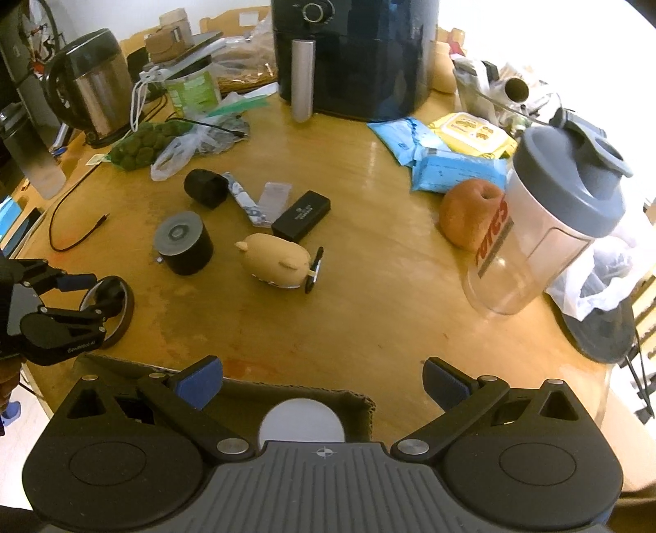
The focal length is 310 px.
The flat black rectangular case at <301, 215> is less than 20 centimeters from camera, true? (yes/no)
no
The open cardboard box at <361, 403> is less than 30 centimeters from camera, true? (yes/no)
yes
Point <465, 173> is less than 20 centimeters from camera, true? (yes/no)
no
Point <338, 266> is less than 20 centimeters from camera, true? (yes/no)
no
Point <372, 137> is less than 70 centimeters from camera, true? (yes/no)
yes
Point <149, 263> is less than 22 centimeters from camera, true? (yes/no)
no
